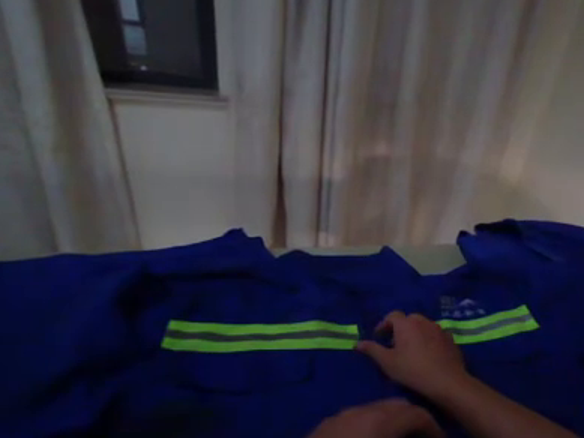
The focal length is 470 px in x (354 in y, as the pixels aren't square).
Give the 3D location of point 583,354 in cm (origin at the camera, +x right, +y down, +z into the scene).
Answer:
(33.4, 21.0, 46.9)

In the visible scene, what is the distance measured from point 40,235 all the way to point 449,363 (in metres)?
1.281

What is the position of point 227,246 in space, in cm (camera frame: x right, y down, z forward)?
(-8.6, 5.2, 71.3)

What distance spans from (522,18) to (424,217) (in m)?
0.856

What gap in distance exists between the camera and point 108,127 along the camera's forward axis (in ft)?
4.584

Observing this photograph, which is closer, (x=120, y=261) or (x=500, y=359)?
(x=500, y=359)

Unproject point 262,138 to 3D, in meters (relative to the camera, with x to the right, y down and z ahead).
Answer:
(-0.073, -0.307, 1.427)

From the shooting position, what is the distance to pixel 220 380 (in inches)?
19.20

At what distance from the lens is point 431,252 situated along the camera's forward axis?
1661 millimetres

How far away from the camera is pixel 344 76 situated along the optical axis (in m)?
1.259

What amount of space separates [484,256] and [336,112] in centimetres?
80.0

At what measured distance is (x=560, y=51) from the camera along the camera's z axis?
4.141ft

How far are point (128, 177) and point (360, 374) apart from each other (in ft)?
4.047

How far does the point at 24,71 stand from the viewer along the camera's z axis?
46.44 inches

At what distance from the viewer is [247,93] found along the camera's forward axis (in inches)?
53.17

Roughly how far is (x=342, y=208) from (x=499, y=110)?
2.183 ft

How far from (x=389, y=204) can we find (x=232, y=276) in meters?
1.049

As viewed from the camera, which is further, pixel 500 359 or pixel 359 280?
pixel 359 280

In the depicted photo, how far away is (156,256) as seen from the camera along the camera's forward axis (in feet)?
2.138

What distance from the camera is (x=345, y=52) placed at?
1208 millimetres
